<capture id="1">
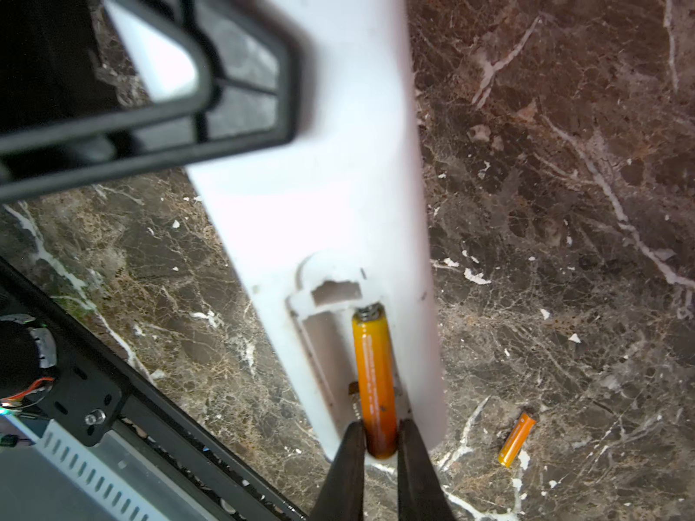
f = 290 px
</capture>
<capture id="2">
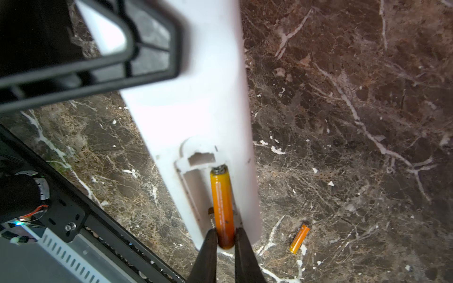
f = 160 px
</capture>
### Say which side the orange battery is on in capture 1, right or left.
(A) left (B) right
(B)

